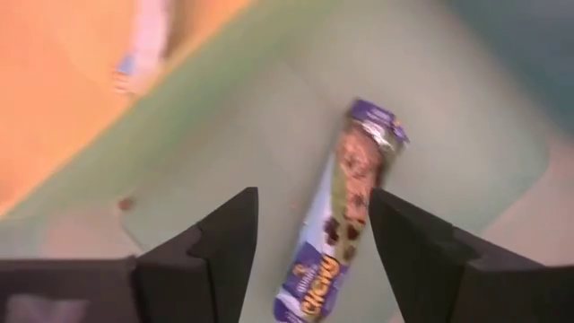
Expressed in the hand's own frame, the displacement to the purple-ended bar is 2.2 centimeters right, 3.0 centimeters down and 4.4 centimeters forward.
